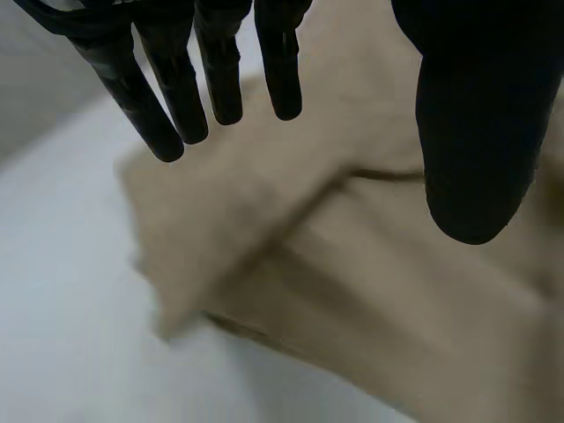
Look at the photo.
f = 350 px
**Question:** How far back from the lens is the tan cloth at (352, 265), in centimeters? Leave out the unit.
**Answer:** 25.4

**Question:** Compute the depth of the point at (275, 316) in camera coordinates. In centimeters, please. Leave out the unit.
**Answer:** 24.8

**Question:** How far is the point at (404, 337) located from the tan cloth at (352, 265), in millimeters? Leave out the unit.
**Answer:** 61

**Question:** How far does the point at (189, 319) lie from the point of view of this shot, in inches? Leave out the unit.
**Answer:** 10.5

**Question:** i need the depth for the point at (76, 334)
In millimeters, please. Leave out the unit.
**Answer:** 295

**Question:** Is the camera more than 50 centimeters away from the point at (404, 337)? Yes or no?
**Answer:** no

